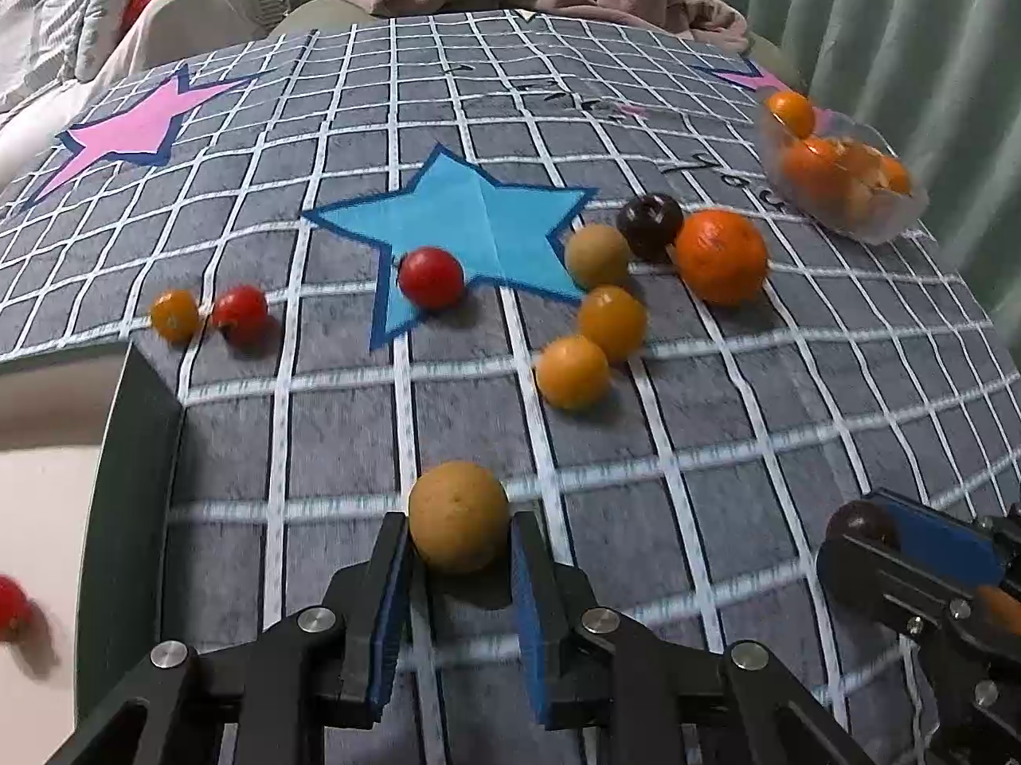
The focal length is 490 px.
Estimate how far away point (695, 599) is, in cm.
11.7
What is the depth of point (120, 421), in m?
0.111
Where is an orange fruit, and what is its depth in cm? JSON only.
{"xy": [723, 260], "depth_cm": 15.4}
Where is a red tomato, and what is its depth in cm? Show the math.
Pixel: (431, 275)
Edge pixels: (398, 278), (463, 278)
Size in pixels = 463 − 398 = 65 px
Physical size ≈ 2.2 cm
Depth = focal length × physical size / size in pixels = 490 × 2.2 / 65 = 16.6 cm
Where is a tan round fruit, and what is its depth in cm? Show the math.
Pixel: (457, 505)
Edge pixels: (458, 461), (458, 572)
Size in pixels = 572 − 461 = 111 px
Physical size ≈ 2.6 cm
Depth = focal length × physical size / size in pixels = 490 × 2.6 / 111 = 11.5 cm
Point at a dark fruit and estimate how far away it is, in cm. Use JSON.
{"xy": [647, 221], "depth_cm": 17.4}
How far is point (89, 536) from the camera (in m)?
0.090
